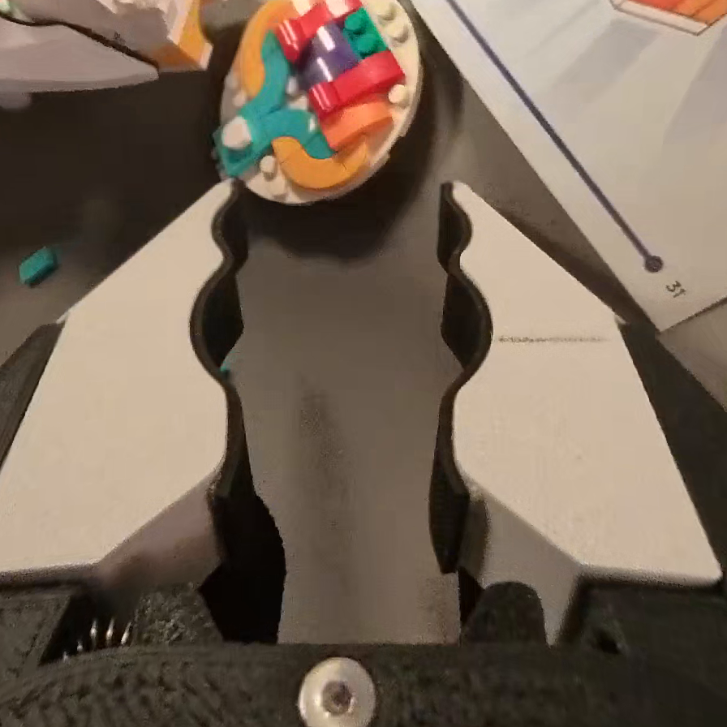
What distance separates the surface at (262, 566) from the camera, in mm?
176

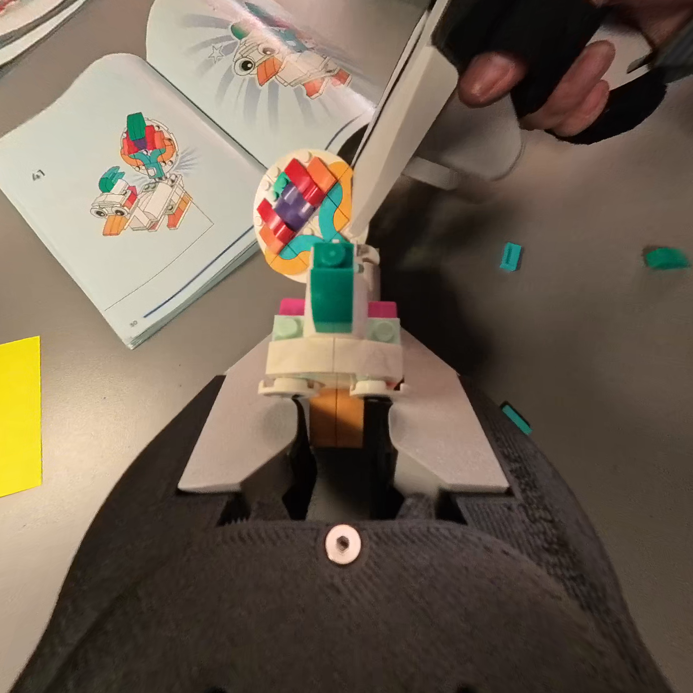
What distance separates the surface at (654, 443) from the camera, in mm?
141

